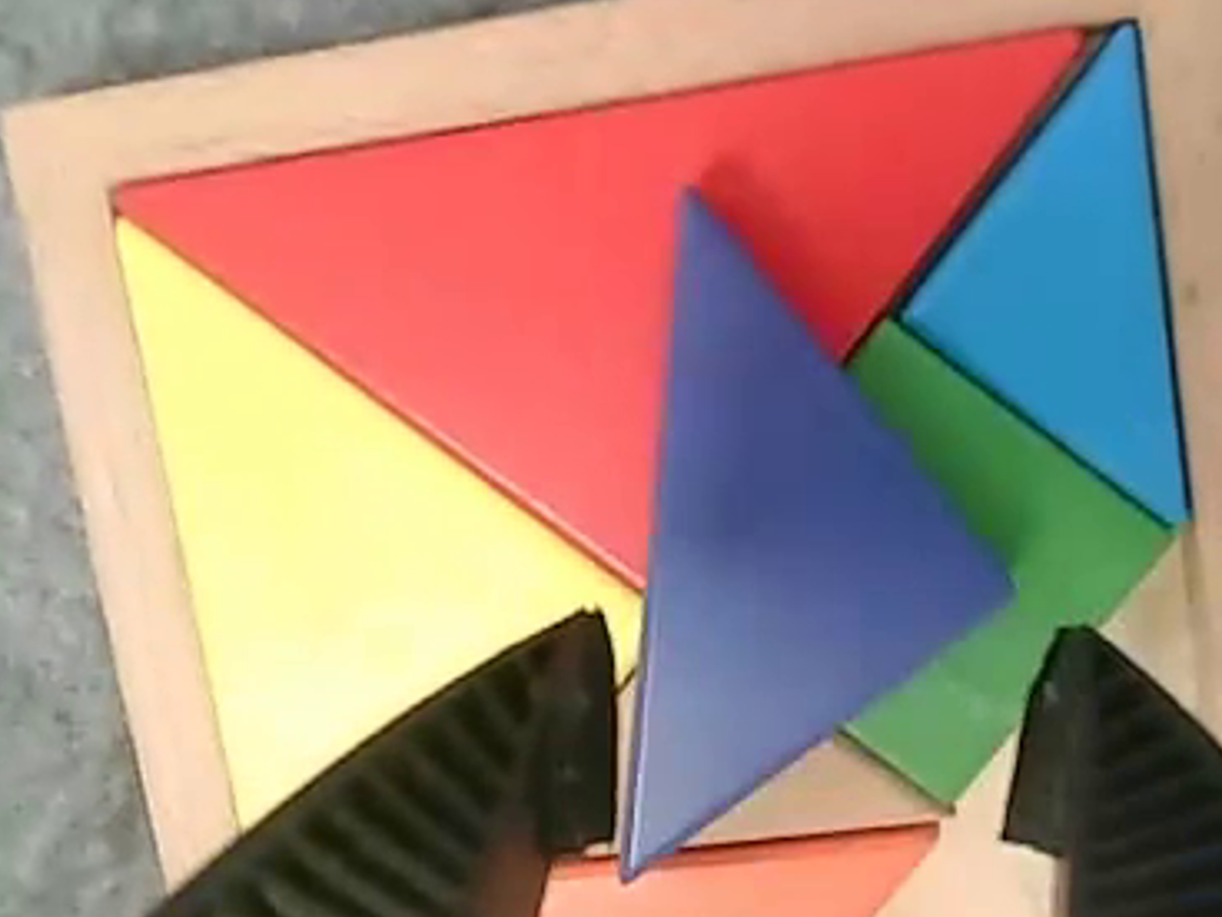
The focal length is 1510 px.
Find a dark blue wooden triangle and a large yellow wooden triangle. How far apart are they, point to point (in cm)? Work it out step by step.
Dark blue wooden triangle: pixel (785, 533), depth ≈ 15.0 cm
Large yellow wooden triangle: pixel (320, 533), depth ≈ 16.2 cm
Difference in the image plane ≈ 4.9 cm
Depth difference = 16.2 - 15.0 = 1.2 cm
Straight-line distance = √(difference in the image plane² + depth difference²) = √(4.9² + 1.2²) = 5.0 cm
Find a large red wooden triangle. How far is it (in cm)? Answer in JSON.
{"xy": [539, 267], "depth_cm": 15.4}
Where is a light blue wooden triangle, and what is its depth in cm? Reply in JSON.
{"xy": [1067, 313], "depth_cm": 14.9}
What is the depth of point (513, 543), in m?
0.159
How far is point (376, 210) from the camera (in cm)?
15.5
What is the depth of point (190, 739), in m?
0.169
